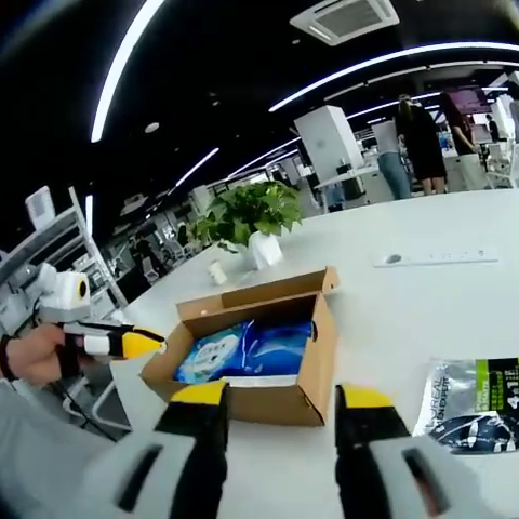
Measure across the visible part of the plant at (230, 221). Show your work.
Real span ~ 39.1 cm
Opposite edges: (190, 238), (297, 195)
Span in pixels = sqrt((297 - 190)**2 + (238 - 195)**2) = 115 px
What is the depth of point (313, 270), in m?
0.611
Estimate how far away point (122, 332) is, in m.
0.229
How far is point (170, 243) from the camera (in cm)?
532.4
